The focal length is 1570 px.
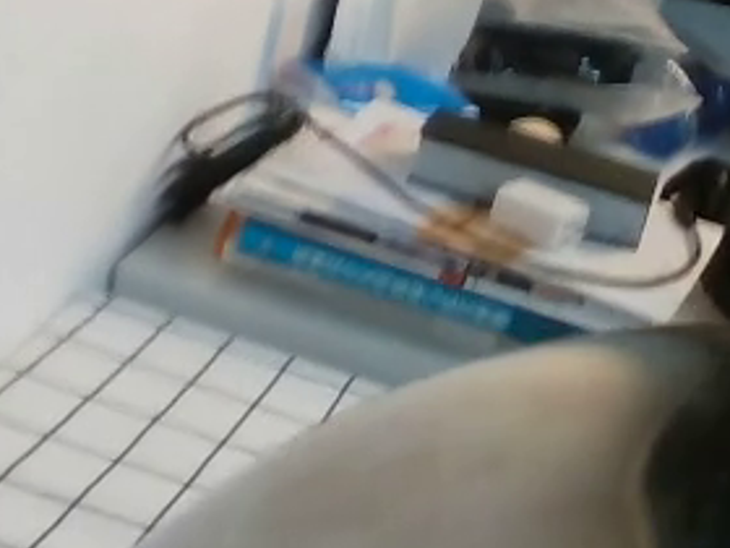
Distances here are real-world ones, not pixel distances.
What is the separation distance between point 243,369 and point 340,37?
1.779ft

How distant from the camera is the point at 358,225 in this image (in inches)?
42.57

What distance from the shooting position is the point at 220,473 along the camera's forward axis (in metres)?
0.842

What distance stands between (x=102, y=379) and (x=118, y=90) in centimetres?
18.6

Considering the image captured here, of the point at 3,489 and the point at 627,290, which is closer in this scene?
the point at 3,489

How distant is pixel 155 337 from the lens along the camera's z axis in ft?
3.134

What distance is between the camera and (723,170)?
132.3 cm

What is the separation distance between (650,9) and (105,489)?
0.916 metres

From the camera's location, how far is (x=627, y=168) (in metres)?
1.194

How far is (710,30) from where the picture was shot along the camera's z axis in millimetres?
1824

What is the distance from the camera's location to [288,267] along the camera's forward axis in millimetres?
1092

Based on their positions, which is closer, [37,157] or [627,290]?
[37,157]

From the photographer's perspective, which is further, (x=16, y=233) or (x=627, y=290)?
(x=627, y=290)

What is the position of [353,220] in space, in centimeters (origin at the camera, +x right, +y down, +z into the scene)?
(-0.8, -3.7, 108.2)

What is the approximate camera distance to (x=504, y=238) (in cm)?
110.4

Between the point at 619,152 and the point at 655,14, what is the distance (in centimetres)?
20.1

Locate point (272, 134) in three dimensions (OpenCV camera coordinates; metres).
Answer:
(-0.069, -0.105, 1.200)

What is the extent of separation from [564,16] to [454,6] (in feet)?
0.420

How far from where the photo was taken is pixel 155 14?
1.014m

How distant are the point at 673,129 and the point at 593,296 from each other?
0.459 meters

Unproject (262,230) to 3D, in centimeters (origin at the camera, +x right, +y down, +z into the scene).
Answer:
(-7.0, -2.9, 109.0)
